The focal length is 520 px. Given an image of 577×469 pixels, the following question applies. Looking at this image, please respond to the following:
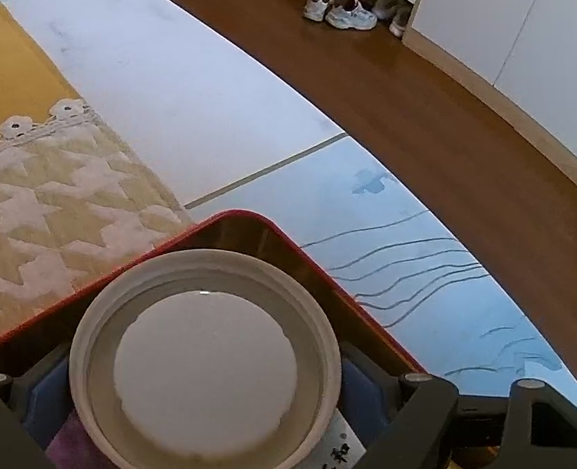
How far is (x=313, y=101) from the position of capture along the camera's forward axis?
1579 mm

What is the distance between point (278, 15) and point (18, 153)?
1.825 m

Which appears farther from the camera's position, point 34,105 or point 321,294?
point 34,105

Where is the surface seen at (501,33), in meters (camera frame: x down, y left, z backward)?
(-0.680, -0.762, -1.595)

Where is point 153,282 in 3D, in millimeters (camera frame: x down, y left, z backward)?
(14, 39, -145)

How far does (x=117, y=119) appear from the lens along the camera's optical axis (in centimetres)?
29.6

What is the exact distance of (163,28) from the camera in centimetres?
37.2

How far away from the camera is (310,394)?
13.3 cm

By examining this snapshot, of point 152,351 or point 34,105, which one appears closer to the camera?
point 152,351

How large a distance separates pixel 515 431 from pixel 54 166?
0.259 m

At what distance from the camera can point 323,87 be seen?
5.378 feet

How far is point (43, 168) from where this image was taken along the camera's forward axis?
260 millimetres

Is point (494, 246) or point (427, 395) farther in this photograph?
point (494, 246)

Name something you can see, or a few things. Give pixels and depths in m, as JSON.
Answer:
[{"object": "wide-mouthed jar", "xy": [205, 375], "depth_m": 0.133}]

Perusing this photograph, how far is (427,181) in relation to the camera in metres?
1.462

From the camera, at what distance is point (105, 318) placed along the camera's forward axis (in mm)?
134

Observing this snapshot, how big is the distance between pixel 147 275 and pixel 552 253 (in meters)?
1.518

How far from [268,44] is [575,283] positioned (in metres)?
1.279
